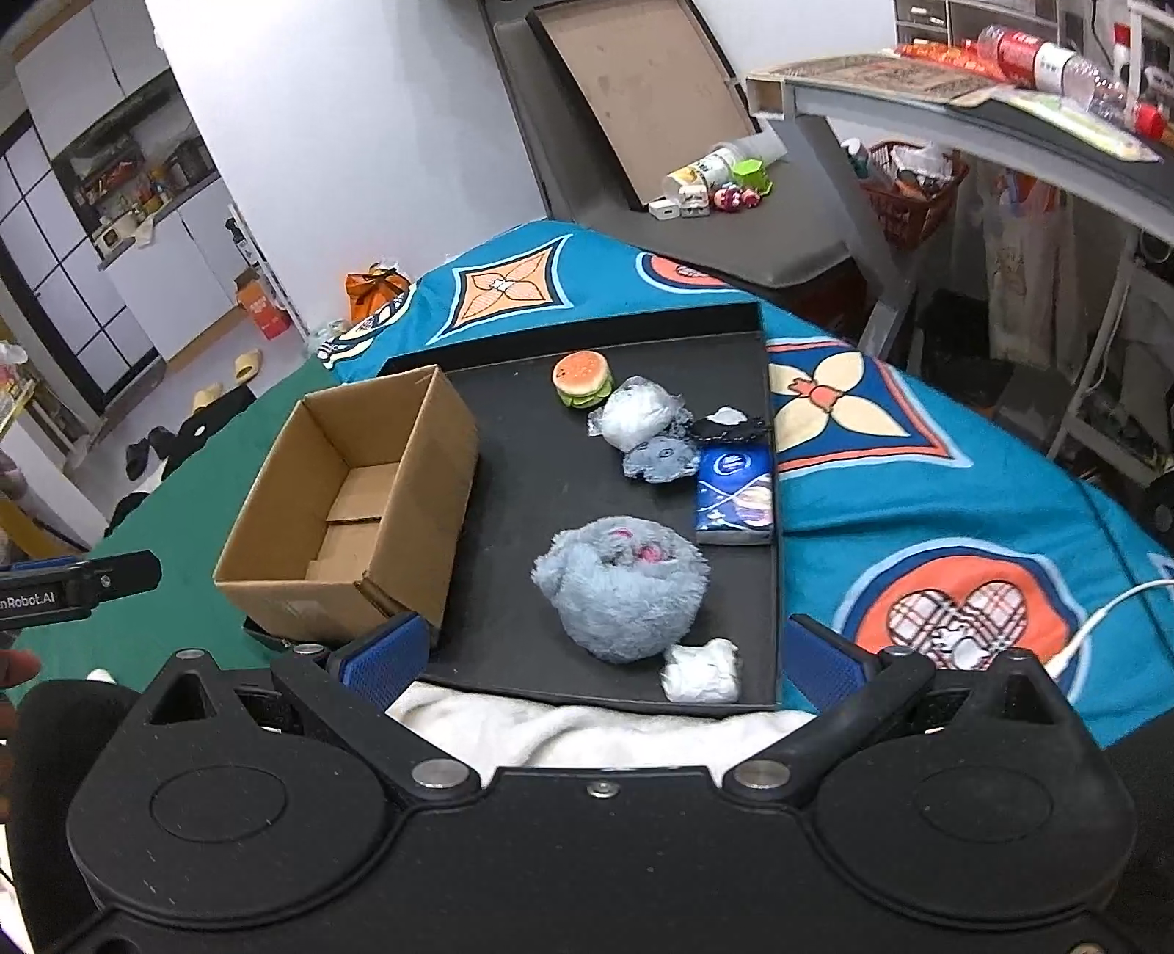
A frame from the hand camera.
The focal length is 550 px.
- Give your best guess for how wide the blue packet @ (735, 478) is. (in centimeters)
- 5.1 cm
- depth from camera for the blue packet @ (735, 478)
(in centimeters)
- 36.7 cm
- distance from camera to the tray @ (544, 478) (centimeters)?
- 44.5 cm
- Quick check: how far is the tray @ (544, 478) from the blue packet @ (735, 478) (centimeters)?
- 15.9 cm
